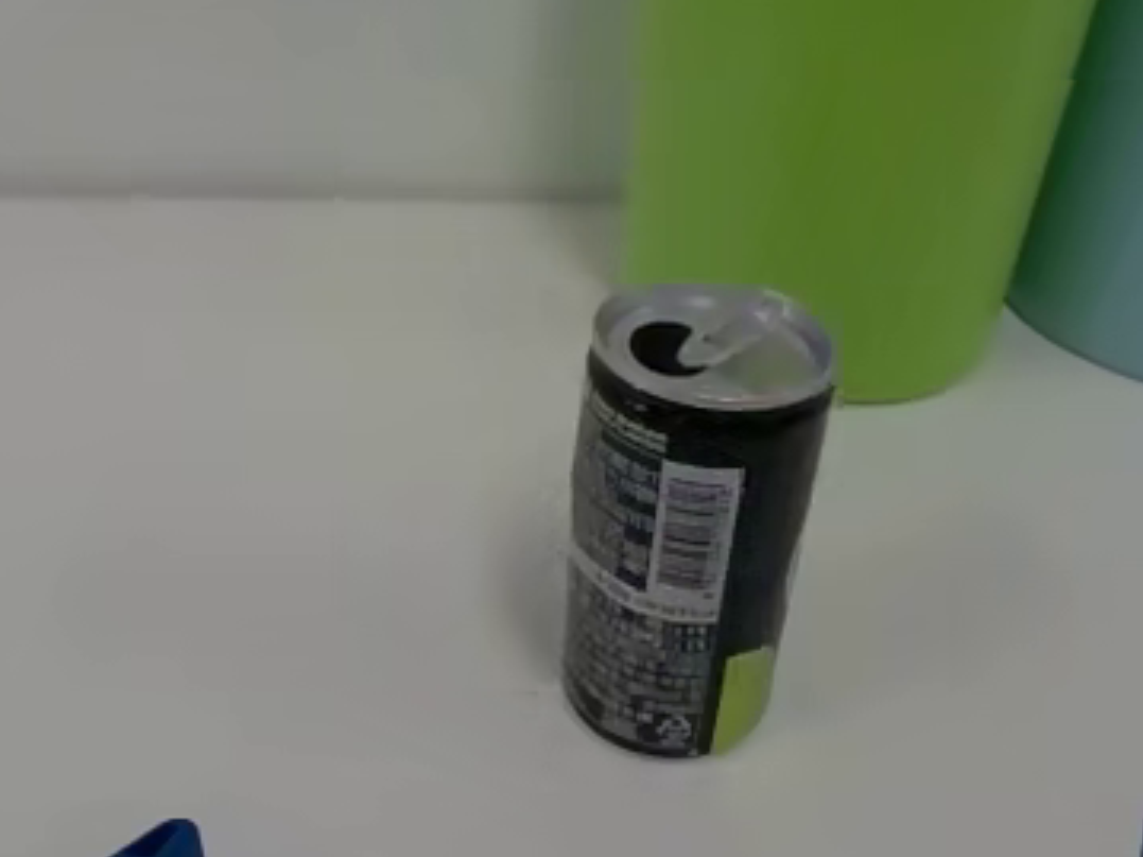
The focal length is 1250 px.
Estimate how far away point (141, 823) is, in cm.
26.8
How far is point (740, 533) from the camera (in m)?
0.26
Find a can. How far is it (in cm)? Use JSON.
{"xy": [695, 517], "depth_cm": 25.7}
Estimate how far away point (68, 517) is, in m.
0.36
